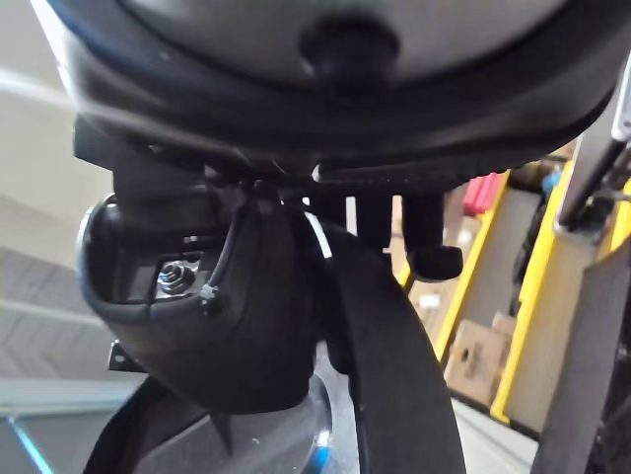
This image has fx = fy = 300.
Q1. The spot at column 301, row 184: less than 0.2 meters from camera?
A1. Yes.

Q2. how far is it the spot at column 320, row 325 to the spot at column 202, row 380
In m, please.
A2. ~0.028 meters.

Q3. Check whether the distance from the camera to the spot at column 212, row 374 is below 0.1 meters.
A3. Yes.

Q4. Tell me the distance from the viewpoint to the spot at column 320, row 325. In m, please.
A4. ~0.074 meters.

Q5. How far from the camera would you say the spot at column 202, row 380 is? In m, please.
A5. ~0.063 meters.

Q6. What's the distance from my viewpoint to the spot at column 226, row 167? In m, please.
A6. ~0.062 meters.

